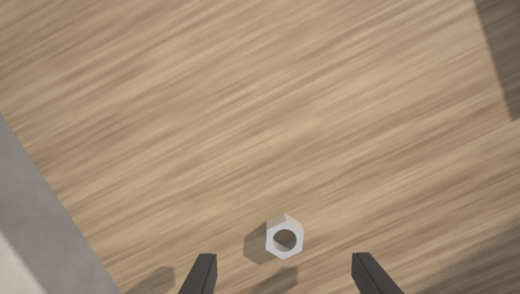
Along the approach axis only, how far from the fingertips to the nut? About 19 mm.
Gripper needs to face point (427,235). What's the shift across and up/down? Right: 85 mm, then up: 1 mm.
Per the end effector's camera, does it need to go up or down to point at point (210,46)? Up.
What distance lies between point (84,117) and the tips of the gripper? About 124 mm.
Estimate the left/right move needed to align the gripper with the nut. Right: 3 mm.
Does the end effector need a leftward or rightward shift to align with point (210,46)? Left.
